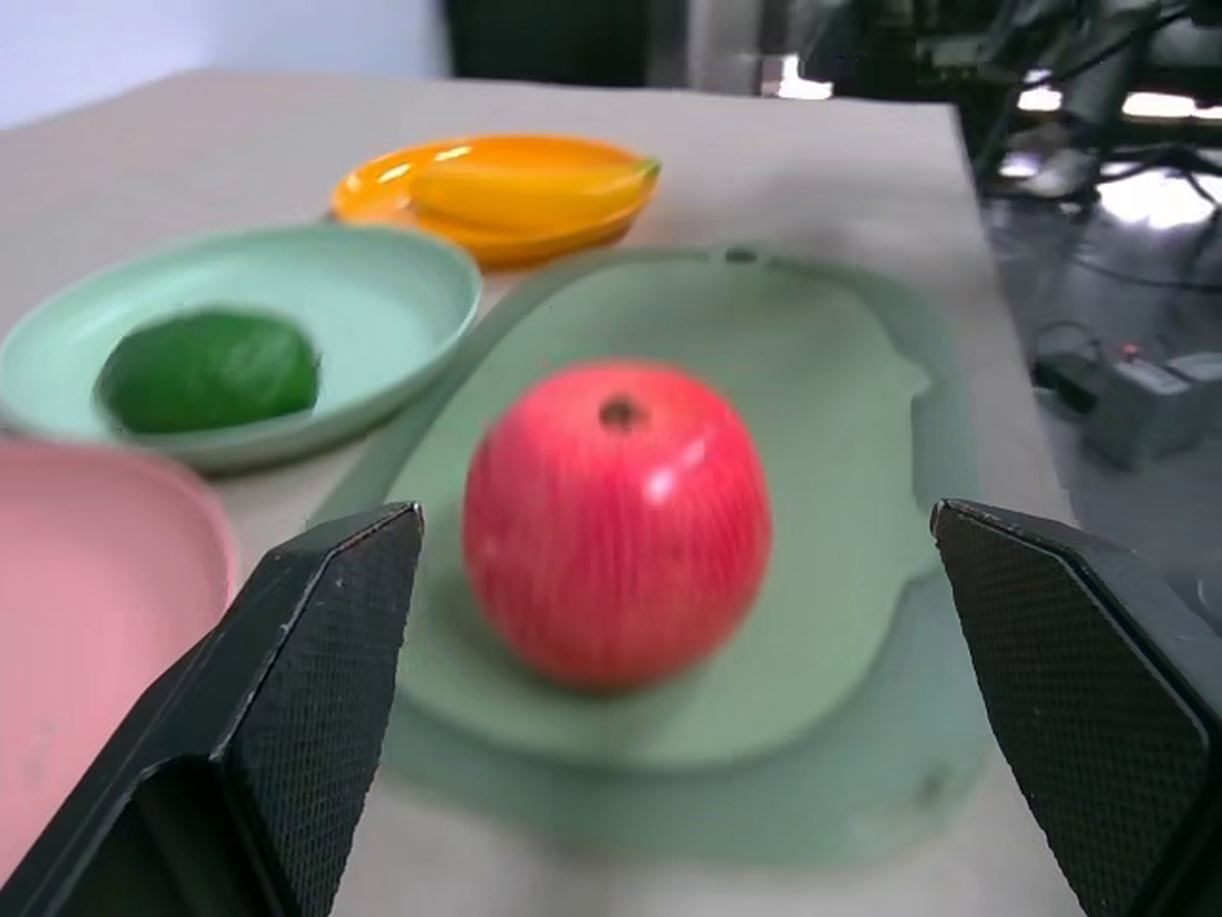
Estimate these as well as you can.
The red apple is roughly seven centimetres across.
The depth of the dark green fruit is twenty-five centimetres.
